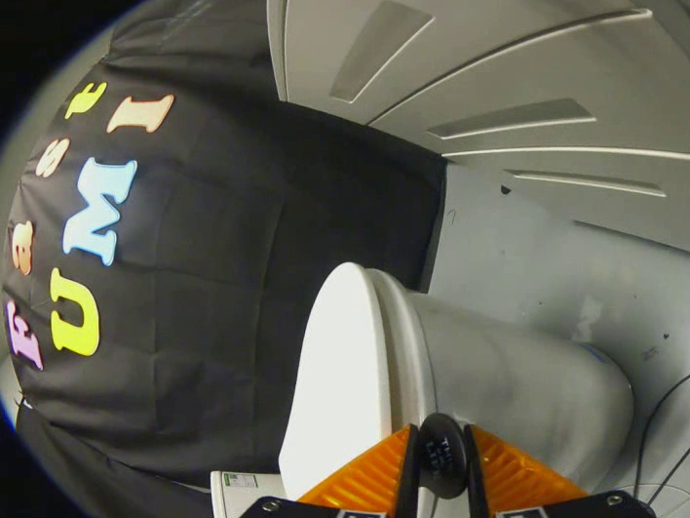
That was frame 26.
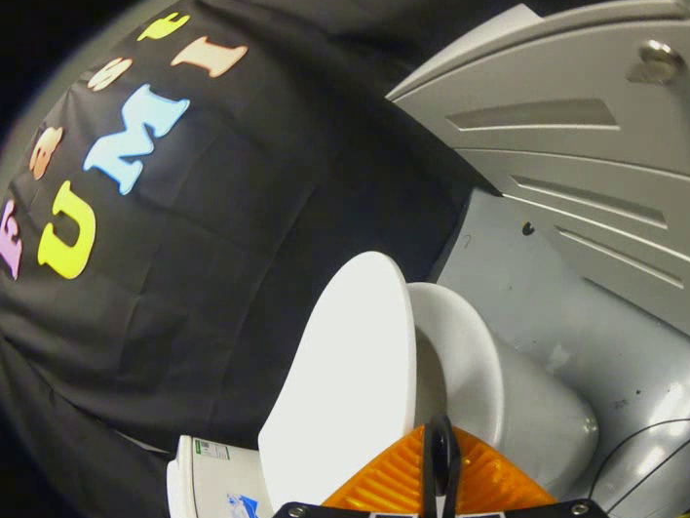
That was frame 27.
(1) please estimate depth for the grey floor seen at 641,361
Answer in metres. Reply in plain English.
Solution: In camera coordinates, the grey floor seen at 641,361 has a depth of 0.340 m.
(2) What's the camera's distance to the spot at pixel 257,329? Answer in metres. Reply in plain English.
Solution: Along the camera's viewing axis, the spot at pixel 257,329 is 1.001 m out.
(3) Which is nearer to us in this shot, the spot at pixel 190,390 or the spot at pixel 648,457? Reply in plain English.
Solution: Between the spot at pixel 190,390 and the spot at pixel 648,457, the one more in the foreground is the spot at pixel 648,457.
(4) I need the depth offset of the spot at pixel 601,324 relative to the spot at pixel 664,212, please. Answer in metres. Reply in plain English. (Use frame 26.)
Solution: From the camera, the spot at pixel 601,324 is more distant than the spot at pixel 664,212 by 0.208 m.
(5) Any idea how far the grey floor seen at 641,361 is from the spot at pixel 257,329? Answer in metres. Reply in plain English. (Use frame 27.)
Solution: The direct distance between the grey floor seen at 641,361 and the spot at pixel 257,329 works out to 1.030 m.
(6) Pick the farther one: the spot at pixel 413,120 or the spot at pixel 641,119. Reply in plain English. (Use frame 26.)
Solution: Between the spot at pixel 641,119 and the spot at pixel 413,120, the one that lies farther from the camera is the spot at pixel 413,120.
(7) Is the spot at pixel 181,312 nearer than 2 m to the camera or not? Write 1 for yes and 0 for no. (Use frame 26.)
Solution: 1
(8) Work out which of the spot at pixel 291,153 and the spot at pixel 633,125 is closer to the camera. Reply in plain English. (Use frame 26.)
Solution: Between the spot at pixel 291,153 and the spot at pixel 633,125, the lens is nearest to the spot at pixel 633,125.
